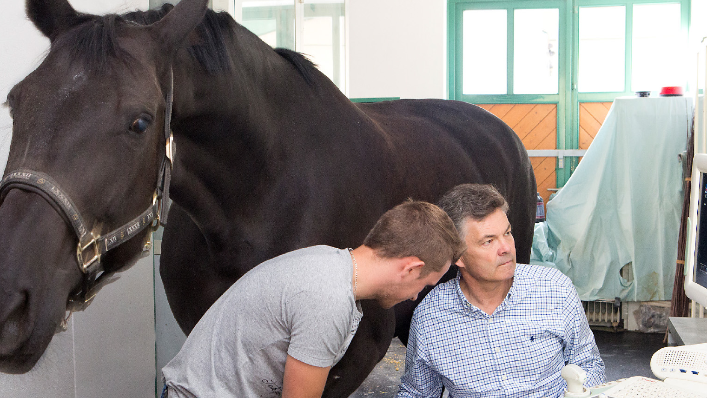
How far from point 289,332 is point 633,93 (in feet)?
23.0

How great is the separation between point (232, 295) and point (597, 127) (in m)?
6.80

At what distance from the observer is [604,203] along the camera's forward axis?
5151 mm

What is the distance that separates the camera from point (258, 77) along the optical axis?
5.44 feet

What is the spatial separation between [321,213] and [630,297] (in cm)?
394

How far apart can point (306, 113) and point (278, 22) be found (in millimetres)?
2047

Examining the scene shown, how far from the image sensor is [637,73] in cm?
748

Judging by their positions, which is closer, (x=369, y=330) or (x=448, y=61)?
(x=369, y=330)

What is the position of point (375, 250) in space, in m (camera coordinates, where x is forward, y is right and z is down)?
(1.42, 0.05, 0.11)

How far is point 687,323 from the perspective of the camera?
235 cm

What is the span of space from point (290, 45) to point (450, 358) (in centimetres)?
253

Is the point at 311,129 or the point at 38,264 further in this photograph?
the point at 311,129

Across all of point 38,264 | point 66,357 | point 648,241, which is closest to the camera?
point 38,264

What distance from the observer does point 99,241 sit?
3.82ft

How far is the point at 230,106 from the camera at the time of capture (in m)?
1.54

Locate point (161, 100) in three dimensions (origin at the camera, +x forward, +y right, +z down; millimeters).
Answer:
(1273, -374, -192)

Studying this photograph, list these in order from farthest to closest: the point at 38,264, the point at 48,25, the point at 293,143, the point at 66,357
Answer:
the point at 66,357 > the point at 293,143 > the point at 48,25 > the point at 38,264

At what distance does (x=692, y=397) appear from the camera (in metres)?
1.21

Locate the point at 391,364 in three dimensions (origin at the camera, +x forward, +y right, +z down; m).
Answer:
(4.31, 0.25, 1.09)

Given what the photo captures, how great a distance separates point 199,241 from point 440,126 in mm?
1335

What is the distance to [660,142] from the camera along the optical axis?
199 inches

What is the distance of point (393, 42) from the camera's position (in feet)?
25.2

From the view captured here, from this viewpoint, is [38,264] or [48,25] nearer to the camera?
[38,264]
